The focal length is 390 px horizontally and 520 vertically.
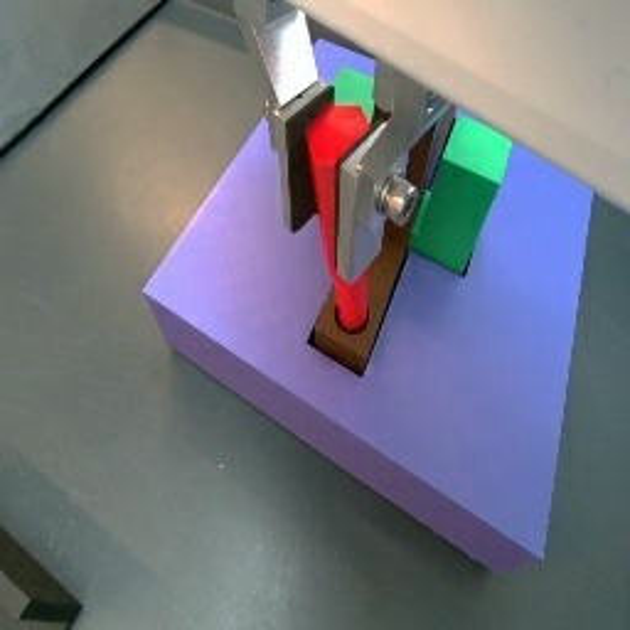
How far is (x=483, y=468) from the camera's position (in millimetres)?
185

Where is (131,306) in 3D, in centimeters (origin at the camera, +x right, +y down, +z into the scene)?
(-13.1, -0.5, 28.4)

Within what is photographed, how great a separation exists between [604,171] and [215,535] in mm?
222

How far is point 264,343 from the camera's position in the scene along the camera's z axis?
0.695ft

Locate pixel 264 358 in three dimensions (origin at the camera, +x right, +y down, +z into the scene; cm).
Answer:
(-2.3, 1.8, 20.8)

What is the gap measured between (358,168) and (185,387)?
0.616 feet

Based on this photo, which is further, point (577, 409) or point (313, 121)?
point (577, 409)

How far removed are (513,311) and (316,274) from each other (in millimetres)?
116

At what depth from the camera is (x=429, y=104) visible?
0.332 ft

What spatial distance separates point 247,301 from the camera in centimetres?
22.3

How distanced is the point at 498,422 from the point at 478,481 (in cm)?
2.7

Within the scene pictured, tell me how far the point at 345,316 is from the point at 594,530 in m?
0.181

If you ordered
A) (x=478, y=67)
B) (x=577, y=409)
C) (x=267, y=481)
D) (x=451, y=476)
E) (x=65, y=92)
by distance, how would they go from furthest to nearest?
(x=65, y=92)
(x=577, y=409)
(x=267, y=481)
(x=451, y=476)
(x=478, y=67)

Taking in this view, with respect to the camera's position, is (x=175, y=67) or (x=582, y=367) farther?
(x=175, y=67)

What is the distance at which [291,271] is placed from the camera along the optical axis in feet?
0.760

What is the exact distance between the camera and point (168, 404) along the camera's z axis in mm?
253

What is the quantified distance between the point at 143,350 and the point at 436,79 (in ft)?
0.810

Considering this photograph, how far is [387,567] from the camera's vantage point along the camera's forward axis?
21.6 cm

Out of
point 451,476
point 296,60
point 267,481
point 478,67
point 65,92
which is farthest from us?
point 65,92

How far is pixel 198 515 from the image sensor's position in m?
0.226

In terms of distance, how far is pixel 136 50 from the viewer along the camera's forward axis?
415 mm

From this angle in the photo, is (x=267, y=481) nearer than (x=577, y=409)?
Yes

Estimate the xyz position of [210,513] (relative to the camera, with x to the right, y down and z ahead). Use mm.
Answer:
(-58, 88, 227)
